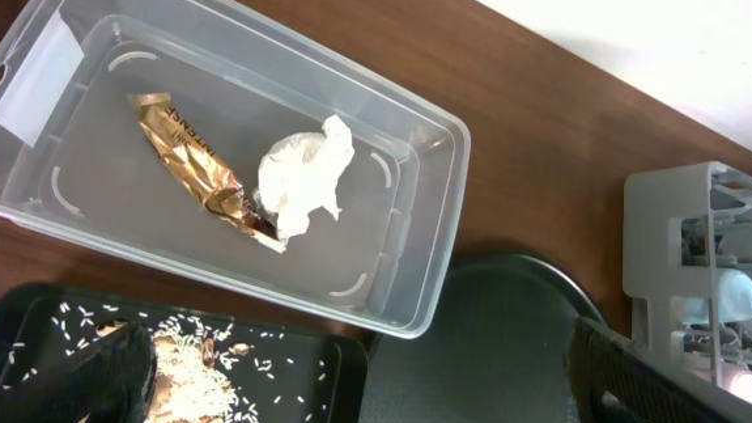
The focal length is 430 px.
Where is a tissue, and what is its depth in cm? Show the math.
Position in the image: (305, 163)
Edges: (259, 203), (351, 159)
Size in the image = sqrt((351 - 259)^2 + (203 - 159)^2) = 102 px
Real size: about 8.8 cm
Distance from the camera = focal length * real size / size in the image = 430 * 8.8 / 102 = 37.1 cm
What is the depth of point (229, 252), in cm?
36.6
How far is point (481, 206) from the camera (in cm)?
49.0
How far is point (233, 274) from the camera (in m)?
0.359
